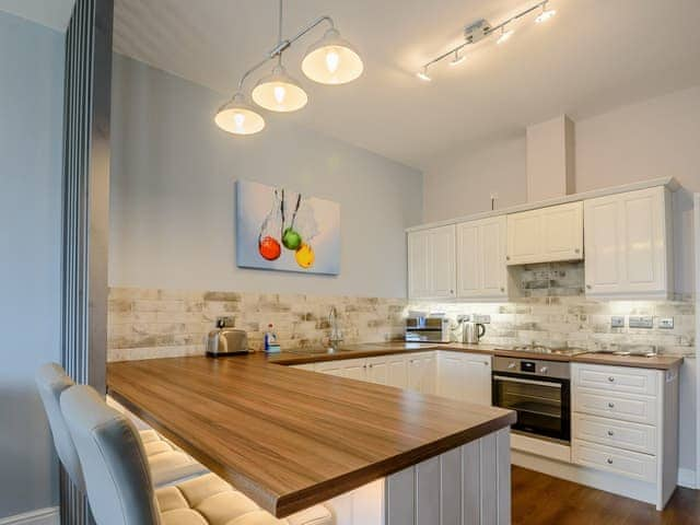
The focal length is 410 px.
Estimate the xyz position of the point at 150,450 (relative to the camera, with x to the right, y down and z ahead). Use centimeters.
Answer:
(-79, 75, 164)

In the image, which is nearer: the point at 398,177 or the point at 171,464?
the point at 171,464

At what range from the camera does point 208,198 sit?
3041mm

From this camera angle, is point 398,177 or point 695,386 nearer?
point 695,386

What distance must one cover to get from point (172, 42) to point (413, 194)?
117 inches

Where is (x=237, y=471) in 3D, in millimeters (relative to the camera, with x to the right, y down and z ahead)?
(-224, 418, 824)

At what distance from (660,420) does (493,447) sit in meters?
2.11

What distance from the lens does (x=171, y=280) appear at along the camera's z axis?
2.81 m

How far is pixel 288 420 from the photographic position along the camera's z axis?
3.83ft

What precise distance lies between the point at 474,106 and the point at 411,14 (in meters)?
1.26

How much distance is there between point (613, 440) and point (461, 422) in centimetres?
228

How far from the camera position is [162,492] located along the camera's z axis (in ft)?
4.19

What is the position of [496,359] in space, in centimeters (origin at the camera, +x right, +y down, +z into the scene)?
(119, 79, 336)

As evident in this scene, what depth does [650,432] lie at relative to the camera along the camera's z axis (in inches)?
104

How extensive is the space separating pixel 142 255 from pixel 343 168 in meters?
2.08

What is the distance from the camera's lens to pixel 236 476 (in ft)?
2.70

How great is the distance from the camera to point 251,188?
3260mm

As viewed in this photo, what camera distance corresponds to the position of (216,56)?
2707 mm

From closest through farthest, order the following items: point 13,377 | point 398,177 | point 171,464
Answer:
point 171,464
point 13,377
point 398,177

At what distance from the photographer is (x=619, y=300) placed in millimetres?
3119

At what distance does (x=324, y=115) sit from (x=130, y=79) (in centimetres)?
148

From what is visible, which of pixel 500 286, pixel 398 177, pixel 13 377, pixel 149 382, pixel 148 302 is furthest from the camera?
pixel 398 177

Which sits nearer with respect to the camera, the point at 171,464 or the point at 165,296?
the point at 171,464
